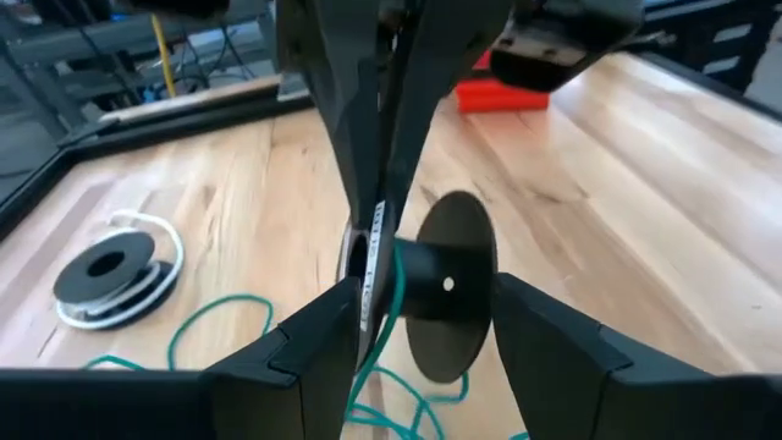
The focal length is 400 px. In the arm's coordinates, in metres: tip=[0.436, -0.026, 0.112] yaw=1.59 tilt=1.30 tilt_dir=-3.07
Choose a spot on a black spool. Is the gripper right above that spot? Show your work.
Black spool: pixel (442, 300)
Going straight down, the gripper lands at: (442, 357)
Error right in the picture ~ 0.002 m
Error up in the picture ~ 0.014 m
Picture right, in the arm's axes = (cos(yaw), sin(yaw)) = (cos(1.59), sin(1.59)) = (-0.019, 1.000)
Picture up, in the arm's axes = (-sin(yaw), cos(yaw)) = (-1.000, -0.019)
Move = error right * picture right + error up * picture up = 0.002 * (-0.019, 1.000) + 0.014 * (-1.000, -0.019) = (-0.014, 0.002) m
Target = tip + move = (0.436, -0.026) + (-0.014, 0.002) = (0.422, -0.024) m
Distance to move = sqrt((-0.014)**2 + 0.002**2) = 0.014 m
Lined up (within 0.02 m)? 0.014 < 0.02, so yes
